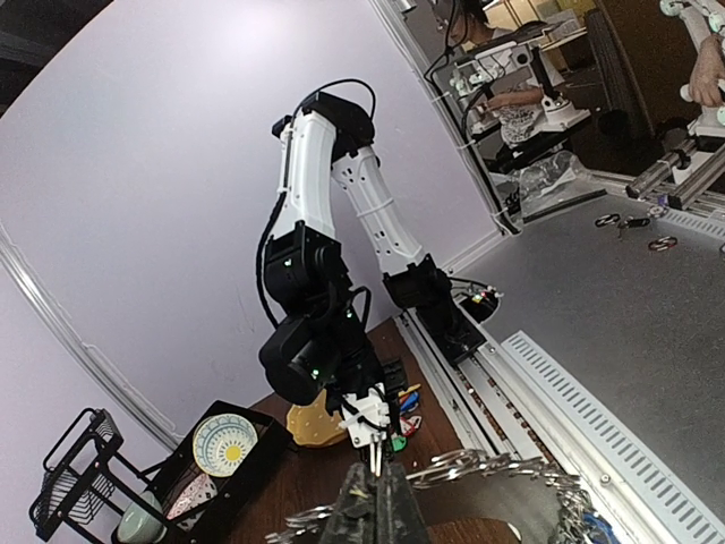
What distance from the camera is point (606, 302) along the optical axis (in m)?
0.48

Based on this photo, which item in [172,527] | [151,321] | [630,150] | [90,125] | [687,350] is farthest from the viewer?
[630,150]

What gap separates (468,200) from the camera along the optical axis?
0.81 meters

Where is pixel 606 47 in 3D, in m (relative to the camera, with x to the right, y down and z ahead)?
(1.771, -1.792, 2.140)

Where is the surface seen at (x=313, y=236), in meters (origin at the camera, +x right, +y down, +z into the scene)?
(-0.062, -0.048, 0.389)

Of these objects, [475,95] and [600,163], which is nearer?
[475,95]

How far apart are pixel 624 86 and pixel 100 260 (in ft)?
10.95

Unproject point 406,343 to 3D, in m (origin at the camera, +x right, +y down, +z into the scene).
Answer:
(0.060, 0.113, 0.700)

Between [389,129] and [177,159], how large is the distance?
439mm

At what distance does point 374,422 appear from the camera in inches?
15.40

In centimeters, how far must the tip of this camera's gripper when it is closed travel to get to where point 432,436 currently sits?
42.4

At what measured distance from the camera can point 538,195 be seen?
842 millimetres

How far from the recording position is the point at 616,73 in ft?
7.29

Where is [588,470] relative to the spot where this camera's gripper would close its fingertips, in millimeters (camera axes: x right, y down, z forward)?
(217, 138, 219)

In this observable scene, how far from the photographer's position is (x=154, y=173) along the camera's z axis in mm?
680

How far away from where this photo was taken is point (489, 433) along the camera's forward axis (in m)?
0.43

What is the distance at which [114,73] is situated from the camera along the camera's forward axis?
588 mm

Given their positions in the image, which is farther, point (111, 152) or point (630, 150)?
point (630, 150)

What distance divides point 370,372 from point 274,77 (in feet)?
1.94

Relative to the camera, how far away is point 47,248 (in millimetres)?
674

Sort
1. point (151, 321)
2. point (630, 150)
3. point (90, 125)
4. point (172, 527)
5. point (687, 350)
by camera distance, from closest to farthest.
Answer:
point (687, 350) < point (172, 527) < point (90, 125) < point (151, 321) < point (630, 150)

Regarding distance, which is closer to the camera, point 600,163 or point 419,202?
point 419,202

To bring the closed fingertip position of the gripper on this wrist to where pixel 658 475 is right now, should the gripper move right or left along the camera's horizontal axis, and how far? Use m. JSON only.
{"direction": "right", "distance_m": 0.269}

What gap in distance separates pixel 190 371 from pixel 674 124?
3.08 meters

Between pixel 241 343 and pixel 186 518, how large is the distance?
0.44 m

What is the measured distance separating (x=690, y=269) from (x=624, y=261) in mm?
116

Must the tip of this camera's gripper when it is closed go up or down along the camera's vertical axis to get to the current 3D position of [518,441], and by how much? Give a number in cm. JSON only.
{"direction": "down", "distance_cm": 13.2}
